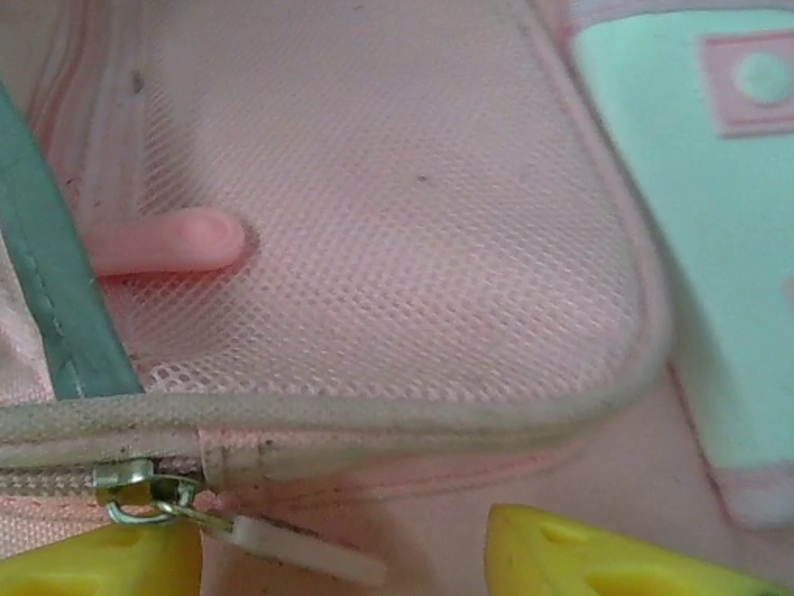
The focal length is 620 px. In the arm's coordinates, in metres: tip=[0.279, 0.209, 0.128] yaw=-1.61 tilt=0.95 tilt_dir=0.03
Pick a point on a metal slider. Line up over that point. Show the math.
Metal slider: at (145, 490)
Where the gripper would land: (352, 550)
Offset right in the picture ≈ -0.025 m
Offset up in the picture ≈ 0.004 m
Picture right, in the arm's axes = (cos(yaw), sin(yaw)) = (cos(-1.61), sin(-1.61)) = (-0.039, -0.999)
Picture up, in the arm's axes = (-sin(yaw), cos(yaw)) = (0.999, -0.039)
Move = offset right · picture right + offset up · picture up = -0.025 · (-0.039, -0.999) + 0.004 · (0.999, -0.039) = (0.005, 0.025) m
New position = tip + move = (0.279, 0.209) + (0.005, 0.025) = (0.284, 0.234) m
Distance to move = √(0.005² + 0.025²) = 0.025 m
Already lined up (within 0.02 m)? 0.025 ≥ 0.02, so no
